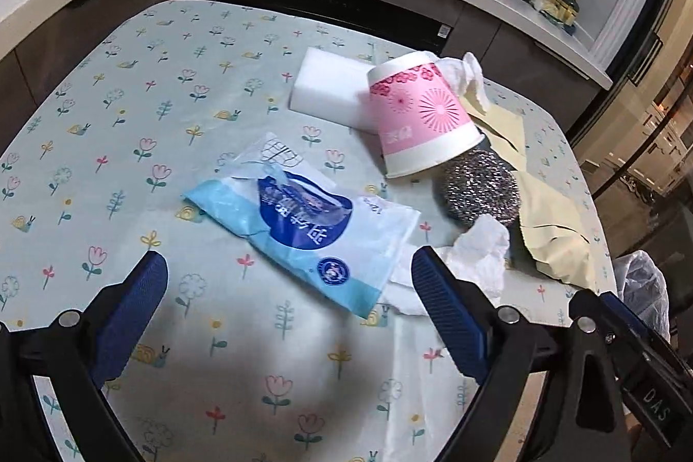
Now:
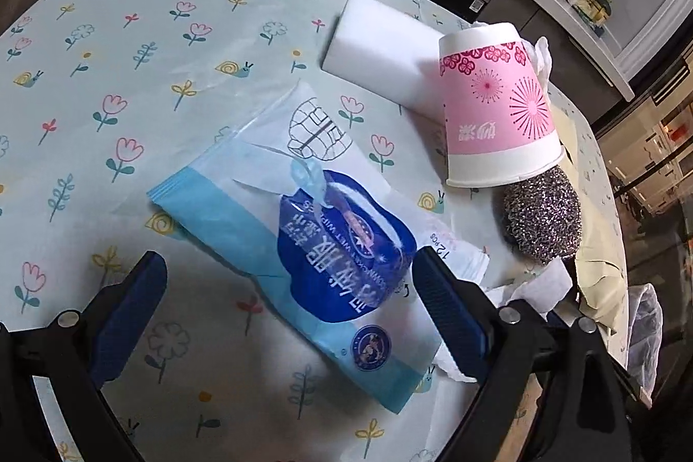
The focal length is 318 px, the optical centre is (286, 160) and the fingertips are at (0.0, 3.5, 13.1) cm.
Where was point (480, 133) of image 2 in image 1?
[401, 135]
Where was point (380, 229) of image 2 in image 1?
[326, 201]
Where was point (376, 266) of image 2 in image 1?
[323, 213]
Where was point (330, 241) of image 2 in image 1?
[287, 197]
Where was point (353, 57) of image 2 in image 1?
[309, 98]
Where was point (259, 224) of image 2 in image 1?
[248, 202]
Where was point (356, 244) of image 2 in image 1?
[307, 203]
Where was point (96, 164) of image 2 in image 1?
[139, 182]
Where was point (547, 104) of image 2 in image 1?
[458, 105]
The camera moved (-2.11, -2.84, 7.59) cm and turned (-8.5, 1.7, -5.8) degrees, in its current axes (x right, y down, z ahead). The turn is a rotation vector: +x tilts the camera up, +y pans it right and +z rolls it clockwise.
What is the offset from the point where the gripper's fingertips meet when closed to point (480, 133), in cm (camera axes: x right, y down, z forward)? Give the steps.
Same point in image 1: (401, 135)
Lens distortion: too large to triangulate
Depth by eye ≈ 14.4 cm
Right of the camera ≈ 10.2 cm
Down from the camera ≈ -1.4 cm
Offset = (right, down, depth) − fingertips = (10.2, -1.4, 14.4) − (0.0, 3.5, 13.1) = (10.2, -4.9, 1.3) cm
Between the fingers? no
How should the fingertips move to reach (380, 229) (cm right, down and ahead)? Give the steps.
Same point in image 1: (326, 201)
Lens distortion: small
With the camera's turn undone = (326, 201) rotated by (8.5, -1.7, 5.8) degrees = (314, 157)
Disparity in y = 157 − 229 = -72 px
Pixels from centre = 157 − 160 = -3 px
Depth = (focal length × move down − pixels from centre × move ahead) ÷ disparity = (318 × (-2.84) − (-3) × 7.59) ÷ (-72) = (-903.12 − (-22.77)) ÷ (-72) = -880.35 ÷ (-72) = 12.2 cm
Right of the camera ≈ 3.8 cm
Down from the camera ≈ 2.8 cm
Offset = (right, down, depth) − fingertips = (3.8, 2.8, 12.2) − (0.0, 3.5, 13.1) = (3.8, -0.7, -0.9) cm
Between the fingers? maybe
